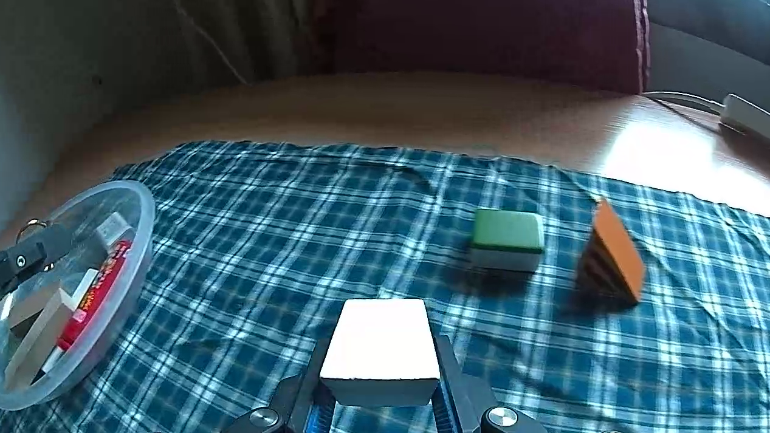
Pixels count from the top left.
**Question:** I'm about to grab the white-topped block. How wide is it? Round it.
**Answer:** My estimate is 3cm.

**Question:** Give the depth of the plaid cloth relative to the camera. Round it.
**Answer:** Roughly 23cm.

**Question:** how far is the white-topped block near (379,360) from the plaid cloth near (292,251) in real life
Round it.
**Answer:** approx 15cm

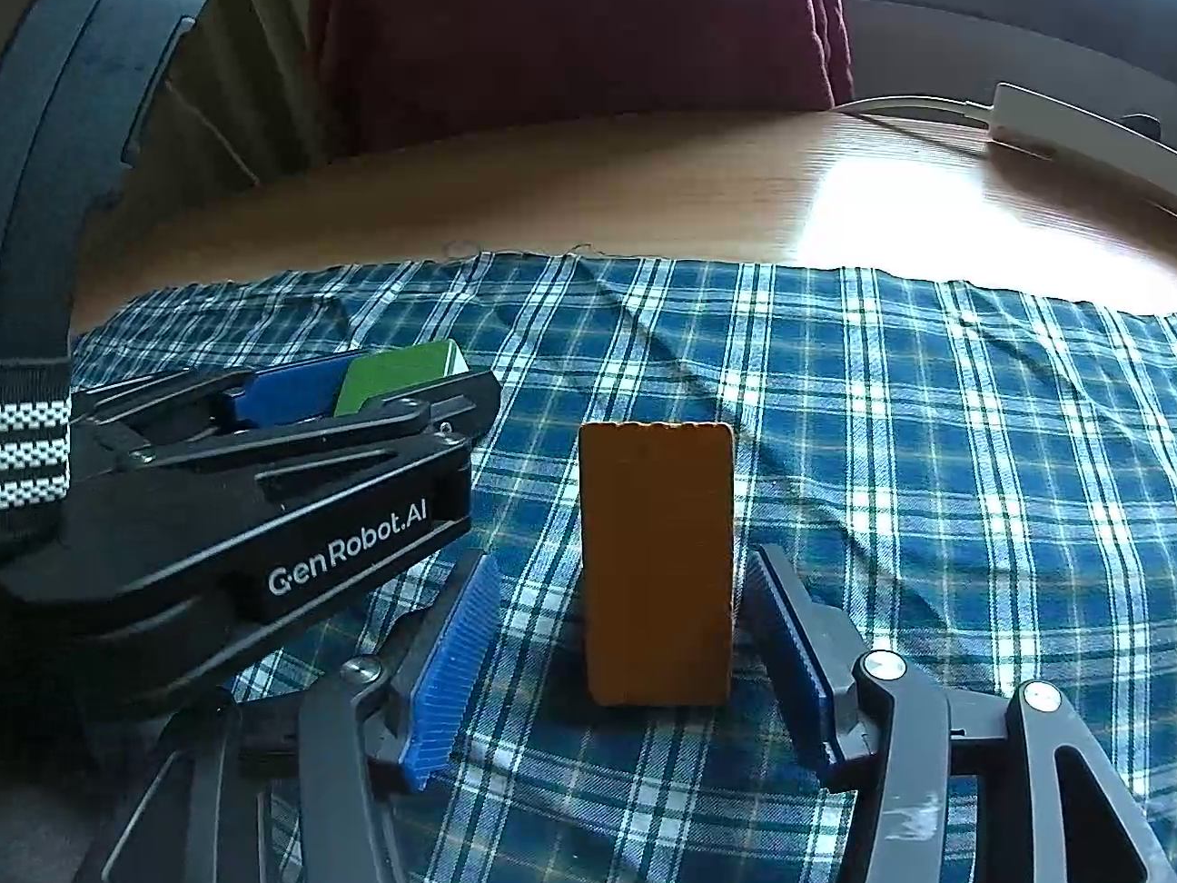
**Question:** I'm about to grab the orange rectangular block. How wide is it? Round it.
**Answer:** My estimate is 3cm.

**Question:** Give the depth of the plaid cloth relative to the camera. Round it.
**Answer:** Roughly 13cm.

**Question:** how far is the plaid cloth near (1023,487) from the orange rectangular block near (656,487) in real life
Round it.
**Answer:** approx 11cm

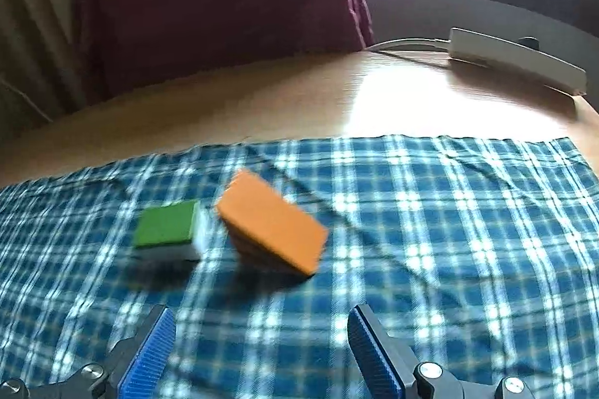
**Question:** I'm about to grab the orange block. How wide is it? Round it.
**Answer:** My estimate is 4cm.

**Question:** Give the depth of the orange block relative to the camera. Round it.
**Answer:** Roughly 15cm.

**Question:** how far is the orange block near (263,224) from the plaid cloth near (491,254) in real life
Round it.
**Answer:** approx 12cm

